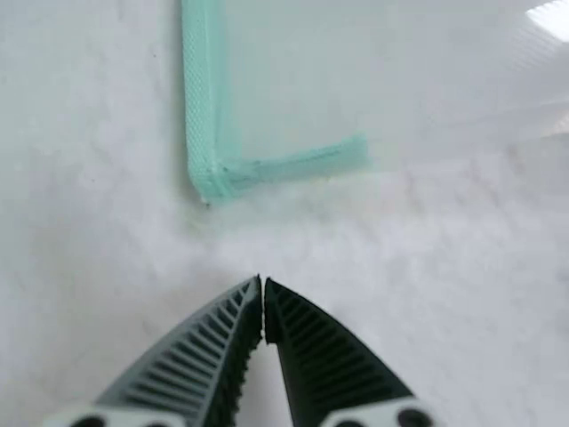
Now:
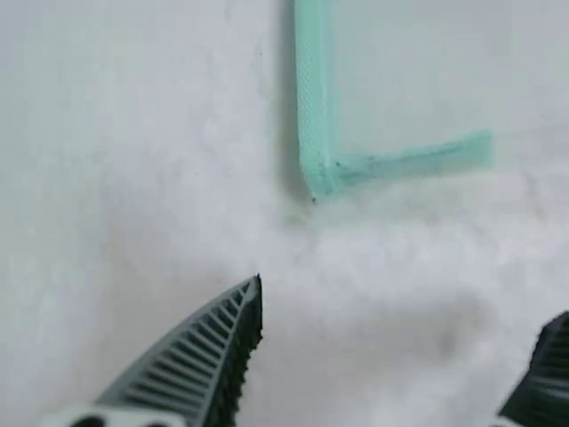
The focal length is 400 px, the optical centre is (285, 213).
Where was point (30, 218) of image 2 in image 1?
out of view
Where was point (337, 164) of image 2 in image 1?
[224, 169]
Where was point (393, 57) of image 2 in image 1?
[285, 59]
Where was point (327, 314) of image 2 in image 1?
hidden
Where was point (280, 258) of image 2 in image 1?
[178, 264]
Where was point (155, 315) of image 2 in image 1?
[48, 331]
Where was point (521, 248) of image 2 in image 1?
[403, 243]
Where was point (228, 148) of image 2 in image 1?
[123, 151]
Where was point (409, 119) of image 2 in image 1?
[301, 121]
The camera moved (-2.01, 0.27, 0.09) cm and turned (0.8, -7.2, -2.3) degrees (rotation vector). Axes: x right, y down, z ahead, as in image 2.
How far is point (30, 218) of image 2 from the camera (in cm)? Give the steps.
Same point in image 1: out of view, so can't triangulate
Estimated depth ≈ 19.6 cm
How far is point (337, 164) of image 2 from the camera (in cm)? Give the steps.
Same point in image 1: (224, 169)
Lens distortion: small
Corrected for the turn = (224, 169) rotated by (-0.8, 7.2, 2.3) degrees = (276, 174)
Shift in x = 276 - 337 = -61 px
Pixels from centre = 276 - 285 = -9 px
Depth = (focal length * move right - pixels from centre * move ahead) / shift = (400 * (-2.01) - (-9) * 0.09) / (-61) = (-804 - (-0.81)) / (-61) = -803.19 / (-61) = 13.2 cm
